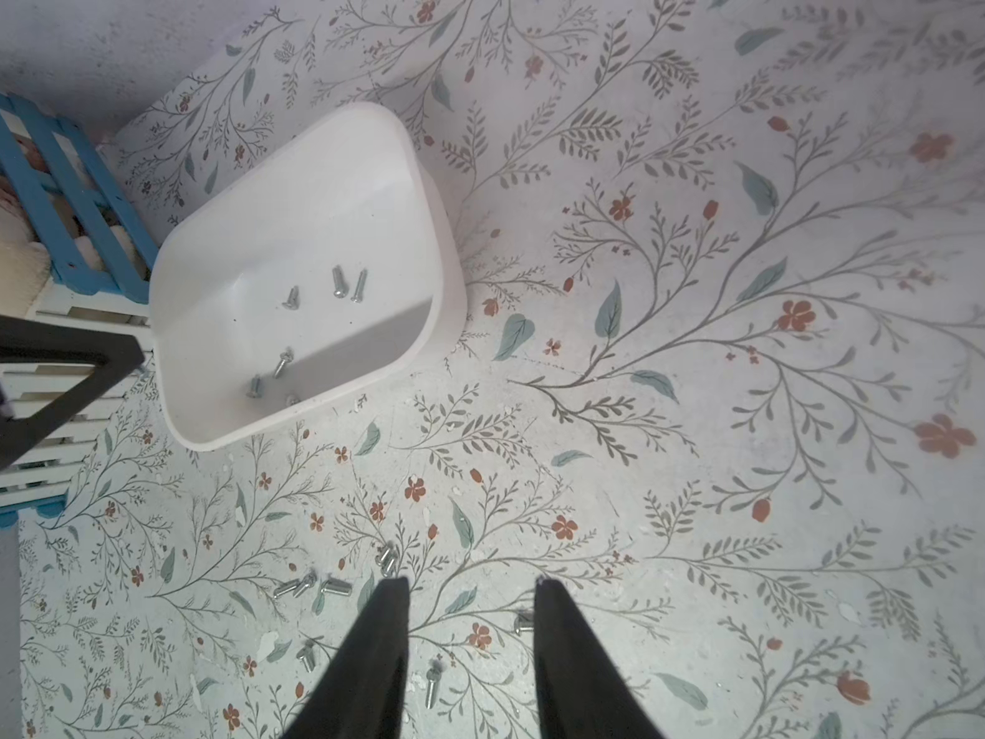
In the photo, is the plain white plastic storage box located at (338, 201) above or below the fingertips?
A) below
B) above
B
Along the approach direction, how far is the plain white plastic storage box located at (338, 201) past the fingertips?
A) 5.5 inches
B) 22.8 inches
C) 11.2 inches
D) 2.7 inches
C
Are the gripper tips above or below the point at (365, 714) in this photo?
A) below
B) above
B
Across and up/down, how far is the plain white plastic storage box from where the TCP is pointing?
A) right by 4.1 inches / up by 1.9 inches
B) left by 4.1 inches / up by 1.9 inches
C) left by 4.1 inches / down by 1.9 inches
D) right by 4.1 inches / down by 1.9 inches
B
